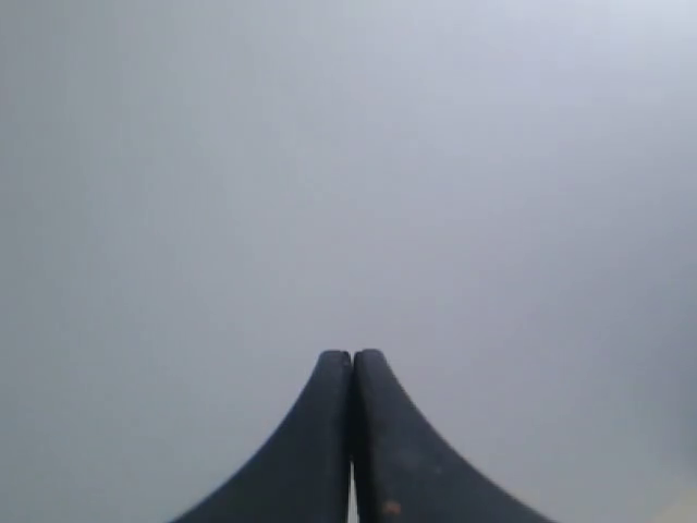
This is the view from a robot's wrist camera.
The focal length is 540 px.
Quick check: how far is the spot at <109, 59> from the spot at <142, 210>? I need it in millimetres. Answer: 131
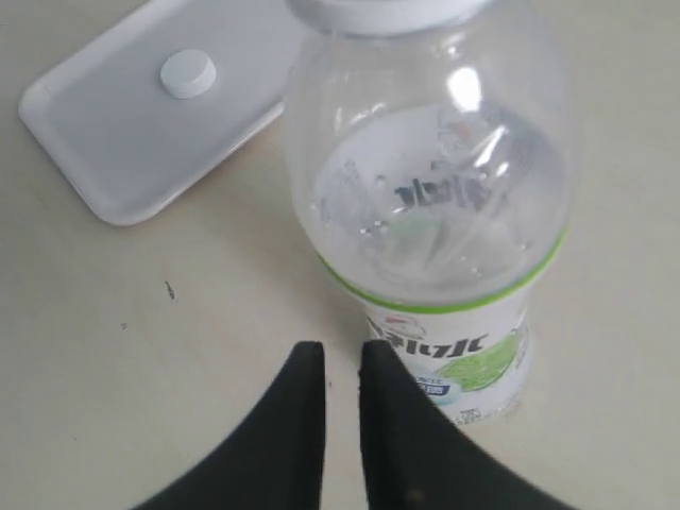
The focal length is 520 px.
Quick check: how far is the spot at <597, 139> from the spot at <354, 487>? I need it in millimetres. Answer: 244
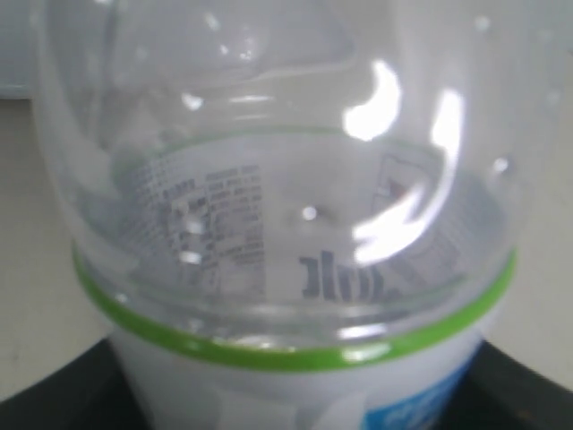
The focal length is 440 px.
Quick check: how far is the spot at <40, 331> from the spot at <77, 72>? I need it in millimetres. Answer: 162
